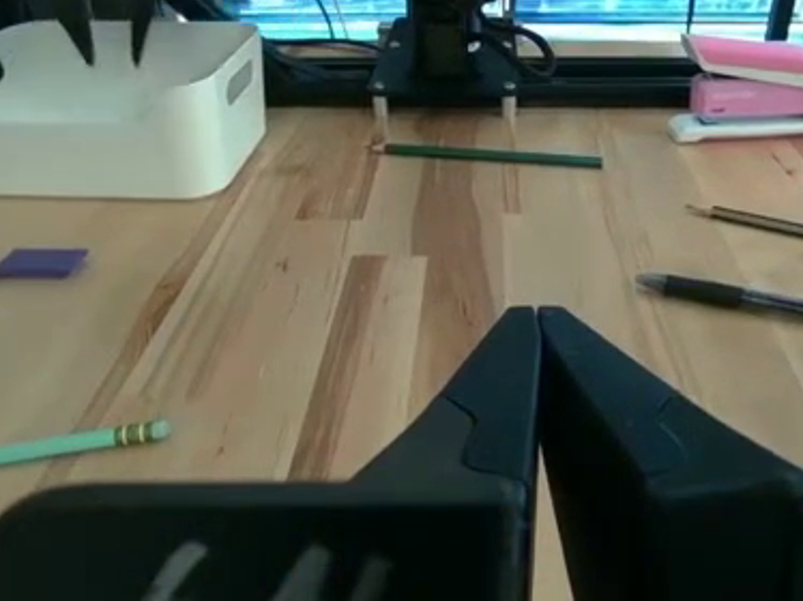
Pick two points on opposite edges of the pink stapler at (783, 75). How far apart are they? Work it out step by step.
True size ≈ 6.8 cm
Edges: (778, 133), (786, 43)
Size in pixels = √((786 − 778)² + (133 − 43)²) = 90 px
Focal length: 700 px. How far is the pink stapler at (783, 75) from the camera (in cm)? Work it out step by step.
Distance = focal length × true size / size in pixels = 700 × 6.8 / 90 = 52.9 cm
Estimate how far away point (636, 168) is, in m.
0.501
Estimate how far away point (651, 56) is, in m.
0.675
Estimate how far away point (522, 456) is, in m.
0.062
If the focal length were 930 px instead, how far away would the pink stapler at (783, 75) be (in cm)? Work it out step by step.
Distance = focal length × true size / size in pixels = 930 × 6.8 / 90 = 70.3 cm
